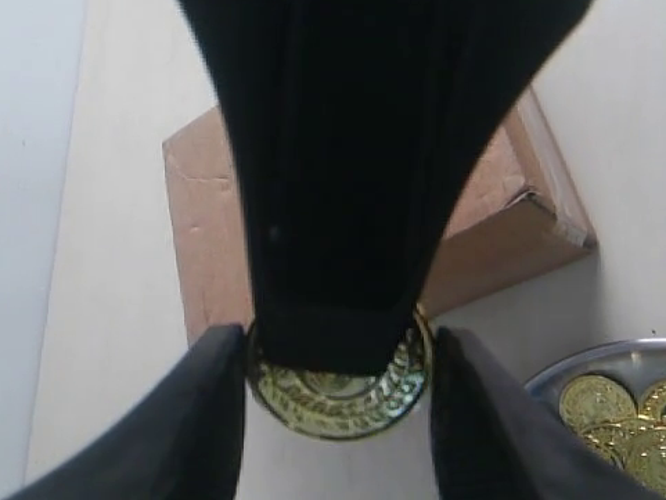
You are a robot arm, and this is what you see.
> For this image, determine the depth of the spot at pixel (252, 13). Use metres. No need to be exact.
roughly 0.08 metres
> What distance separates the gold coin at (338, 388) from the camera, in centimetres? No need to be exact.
roughly 12 centimetres
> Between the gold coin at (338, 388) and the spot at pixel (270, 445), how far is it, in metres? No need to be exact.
roughly 0.35 metres
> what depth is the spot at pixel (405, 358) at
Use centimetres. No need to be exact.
roughly 12 centimetres
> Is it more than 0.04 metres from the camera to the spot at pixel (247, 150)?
yep
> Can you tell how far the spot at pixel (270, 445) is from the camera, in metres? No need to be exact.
roughly 0.45 metres
